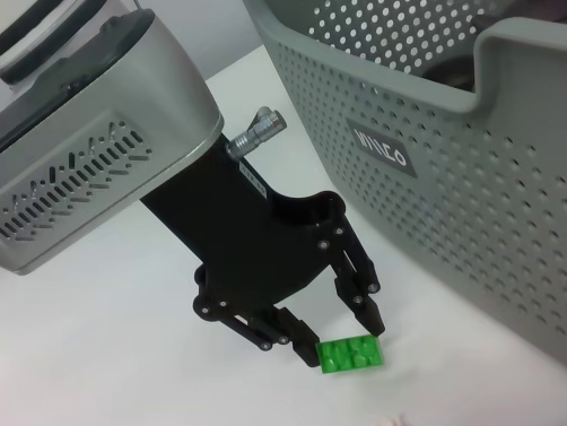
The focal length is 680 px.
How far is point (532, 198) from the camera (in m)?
0.26
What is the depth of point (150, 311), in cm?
50.1
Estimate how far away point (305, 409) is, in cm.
37.1
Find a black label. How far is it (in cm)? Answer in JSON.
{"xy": [387, 149], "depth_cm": 34.5}
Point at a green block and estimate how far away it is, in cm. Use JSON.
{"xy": [355, 353], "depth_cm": 37.0}
